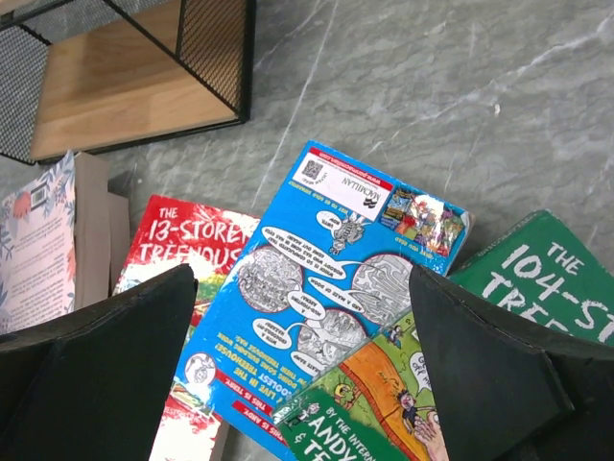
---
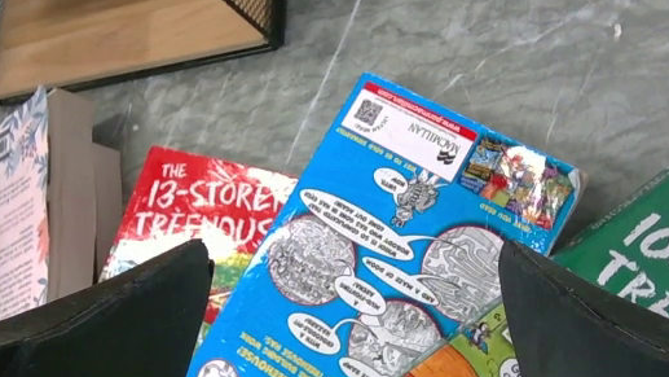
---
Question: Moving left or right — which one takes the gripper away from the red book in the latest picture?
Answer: right

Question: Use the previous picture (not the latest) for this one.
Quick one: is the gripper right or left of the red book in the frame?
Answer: right

